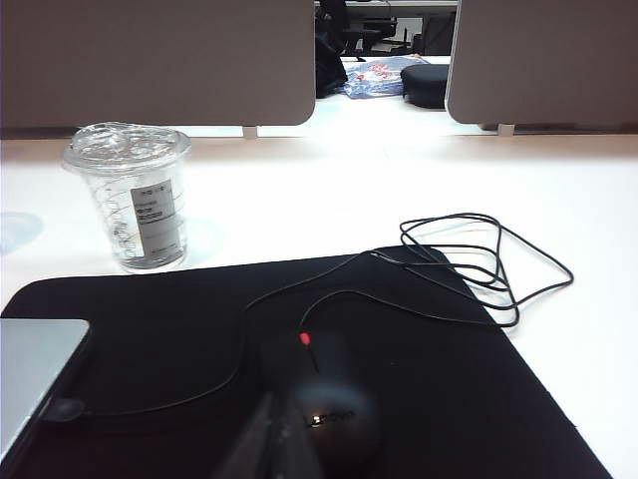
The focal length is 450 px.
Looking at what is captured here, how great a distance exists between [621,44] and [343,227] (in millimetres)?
533

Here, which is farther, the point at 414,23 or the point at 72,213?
the point at 414,23

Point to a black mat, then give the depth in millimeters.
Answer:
[449, 400], 276 millimeters

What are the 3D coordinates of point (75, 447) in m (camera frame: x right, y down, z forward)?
(-0.134, 0.112, 0.244)

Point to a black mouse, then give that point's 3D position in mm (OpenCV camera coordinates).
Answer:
[334,400], at (5, 86, 240)

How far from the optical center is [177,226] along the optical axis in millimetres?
389

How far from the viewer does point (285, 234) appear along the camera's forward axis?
458mm

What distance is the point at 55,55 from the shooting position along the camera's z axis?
63.1 cm

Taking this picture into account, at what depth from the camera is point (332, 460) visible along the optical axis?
0.23 m

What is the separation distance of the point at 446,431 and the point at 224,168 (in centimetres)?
45.4

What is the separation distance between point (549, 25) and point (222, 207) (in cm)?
52.9

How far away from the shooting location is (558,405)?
27.6cm

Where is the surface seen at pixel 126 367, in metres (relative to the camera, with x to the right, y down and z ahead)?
(-0.128, 0.084, 0.295)

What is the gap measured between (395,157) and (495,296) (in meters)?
0.33

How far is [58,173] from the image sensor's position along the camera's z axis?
58.6 cm

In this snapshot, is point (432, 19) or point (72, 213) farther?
point (432, 19)

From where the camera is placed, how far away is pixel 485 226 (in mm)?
477

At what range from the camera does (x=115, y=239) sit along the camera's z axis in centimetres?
37.8

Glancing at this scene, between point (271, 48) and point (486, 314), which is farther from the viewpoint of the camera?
point (271, 48)
